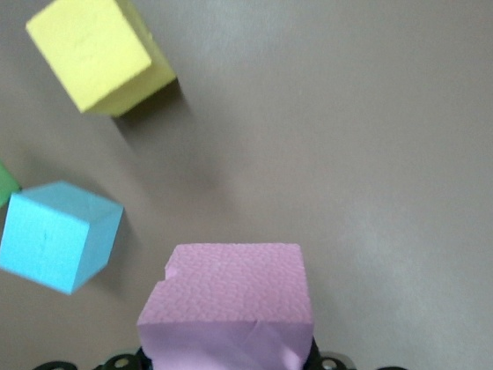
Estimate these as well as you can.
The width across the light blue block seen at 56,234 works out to 0.08 metres.
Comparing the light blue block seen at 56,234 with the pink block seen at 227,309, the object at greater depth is the light blue block.
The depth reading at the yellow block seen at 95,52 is 0.22 metres.
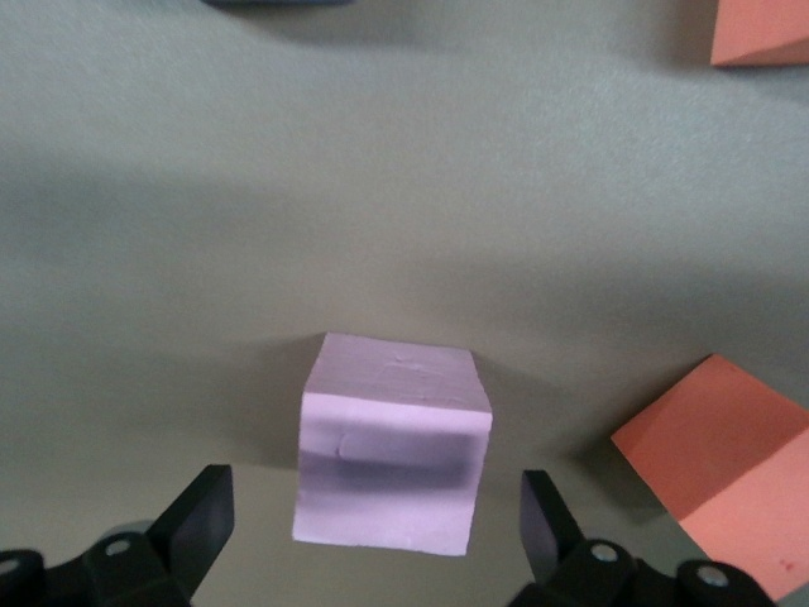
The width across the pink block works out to 0.06 metres.
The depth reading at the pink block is 0.16 metres.
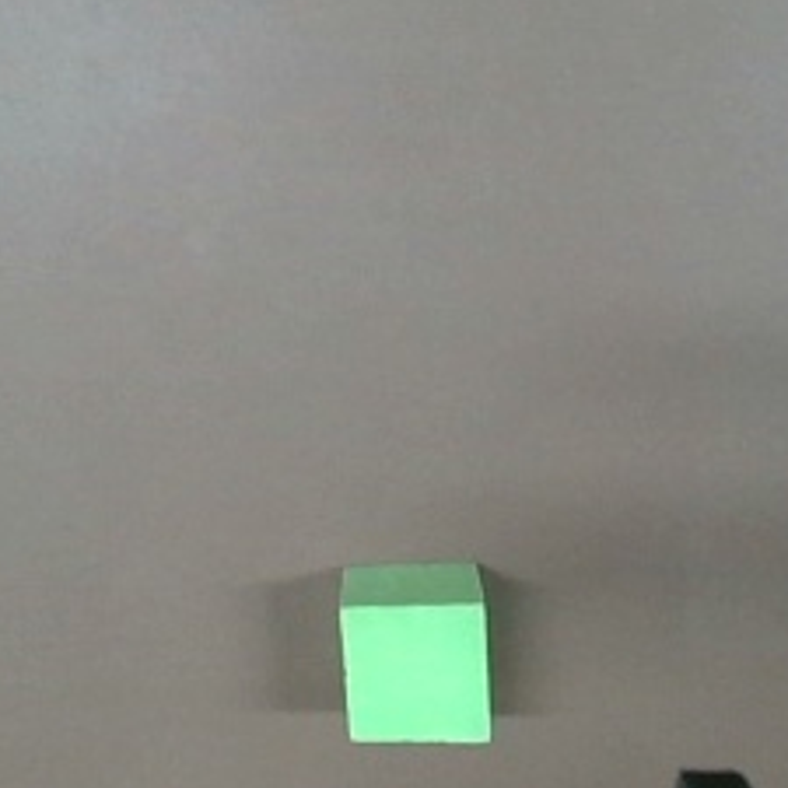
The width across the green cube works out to 0.06 metres.
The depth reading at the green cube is 0.56 metres.
